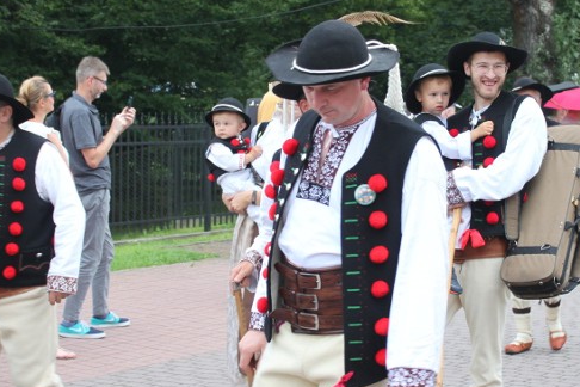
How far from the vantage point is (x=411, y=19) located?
93.9 feet

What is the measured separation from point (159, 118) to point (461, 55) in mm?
16436

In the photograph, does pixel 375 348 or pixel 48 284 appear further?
pixel 48 284

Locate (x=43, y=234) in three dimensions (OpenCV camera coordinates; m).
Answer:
(-1.24, 0.21, 6.02)

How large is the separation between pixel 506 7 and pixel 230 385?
2421 centimetres

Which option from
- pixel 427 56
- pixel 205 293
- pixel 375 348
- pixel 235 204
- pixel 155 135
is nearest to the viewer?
pixel 375 348

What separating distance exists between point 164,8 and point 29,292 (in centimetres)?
1776

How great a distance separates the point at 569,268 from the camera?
6.26 meters

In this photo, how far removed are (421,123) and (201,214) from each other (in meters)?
11.9

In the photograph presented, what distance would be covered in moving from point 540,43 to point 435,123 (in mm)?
18532

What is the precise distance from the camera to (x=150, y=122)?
697 inches

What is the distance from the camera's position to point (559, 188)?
245 inches

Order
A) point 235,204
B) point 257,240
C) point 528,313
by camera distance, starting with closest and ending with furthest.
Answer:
point 257,240
point 235,204
point 528,313

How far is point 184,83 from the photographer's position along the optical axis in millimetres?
23997

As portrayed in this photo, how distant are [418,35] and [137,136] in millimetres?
14738

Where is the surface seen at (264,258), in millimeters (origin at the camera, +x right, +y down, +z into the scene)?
(-97, 248, 4509)

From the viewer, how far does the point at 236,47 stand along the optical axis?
2473cm

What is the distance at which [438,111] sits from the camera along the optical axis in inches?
262

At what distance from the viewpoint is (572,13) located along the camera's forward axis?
86.7ft

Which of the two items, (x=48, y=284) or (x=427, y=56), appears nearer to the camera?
(x=48, y=284)

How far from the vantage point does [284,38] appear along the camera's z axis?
1009 inches

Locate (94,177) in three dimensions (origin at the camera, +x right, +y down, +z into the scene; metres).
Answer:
(-1.66, -0.14, 10.16)

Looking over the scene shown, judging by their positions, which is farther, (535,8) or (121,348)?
(535,8)
